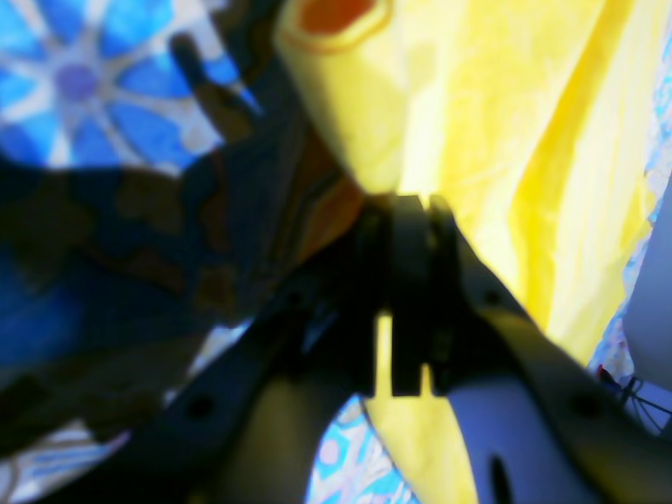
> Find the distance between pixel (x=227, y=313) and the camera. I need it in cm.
12.0
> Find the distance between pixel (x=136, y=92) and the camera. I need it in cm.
9.0
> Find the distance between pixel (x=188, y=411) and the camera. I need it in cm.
6.8
